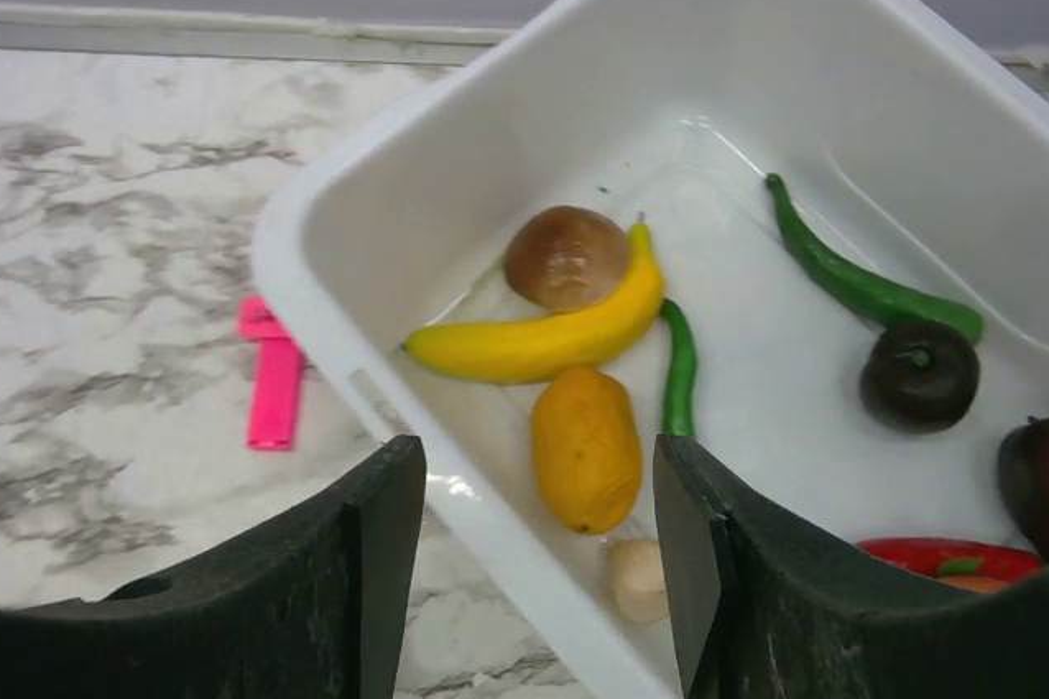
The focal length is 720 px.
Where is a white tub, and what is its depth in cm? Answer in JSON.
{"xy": [699, 76], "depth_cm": 44.5}
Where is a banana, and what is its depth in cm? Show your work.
Location: (507, 352)
Edge pixels: (450, 376), (660, 273)
Apparent size = √((660 − 450)² + (376 − 273)²) = 234 px
True size ≈ 13.6 cm
Distance = focal length × true size / apparent size = 720 × 13.6 / 234 = 41.8 cm
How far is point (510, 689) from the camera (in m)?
0.38
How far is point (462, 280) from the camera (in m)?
0.44
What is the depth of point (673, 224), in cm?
45.9
